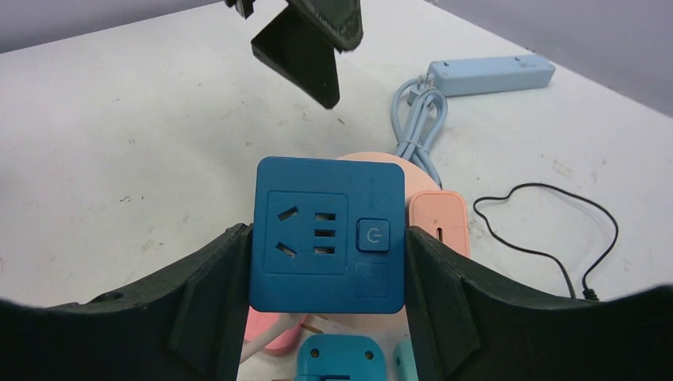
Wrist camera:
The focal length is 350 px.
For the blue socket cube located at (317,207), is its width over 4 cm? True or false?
true
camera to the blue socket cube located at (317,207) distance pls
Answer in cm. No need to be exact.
13 cm
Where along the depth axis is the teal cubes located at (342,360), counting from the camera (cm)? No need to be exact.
22 cm
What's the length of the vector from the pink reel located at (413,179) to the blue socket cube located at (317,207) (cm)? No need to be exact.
8 cm
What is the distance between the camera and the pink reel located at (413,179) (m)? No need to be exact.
0.19 m
